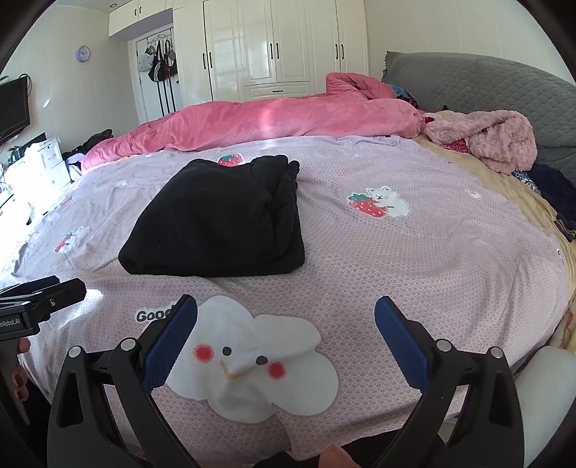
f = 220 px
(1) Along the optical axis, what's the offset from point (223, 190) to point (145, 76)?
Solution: 1.922m
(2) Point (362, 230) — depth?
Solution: 0.252m
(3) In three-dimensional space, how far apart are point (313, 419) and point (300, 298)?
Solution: 0.099m
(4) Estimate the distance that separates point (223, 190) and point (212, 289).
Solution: 0.109m
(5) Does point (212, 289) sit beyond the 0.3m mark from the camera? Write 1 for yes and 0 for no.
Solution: 0
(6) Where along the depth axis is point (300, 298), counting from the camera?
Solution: 0.176m
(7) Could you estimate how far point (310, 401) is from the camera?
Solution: 0.119m
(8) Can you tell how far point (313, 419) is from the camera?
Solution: 0.110m
